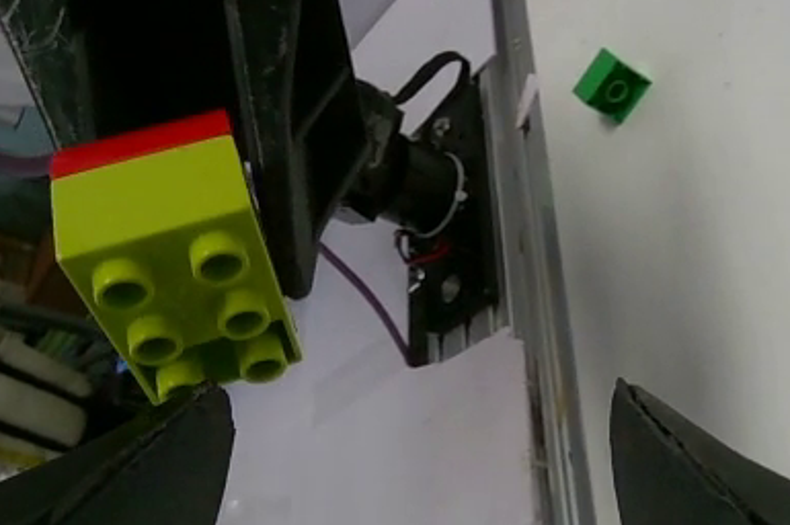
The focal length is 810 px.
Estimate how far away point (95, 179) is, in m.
0.138
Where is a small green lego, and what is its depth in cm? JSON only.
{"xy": [612, 89], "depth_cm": 48.2}
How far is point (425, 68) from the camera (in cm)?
67.5
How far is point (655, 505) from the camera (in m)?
0.117
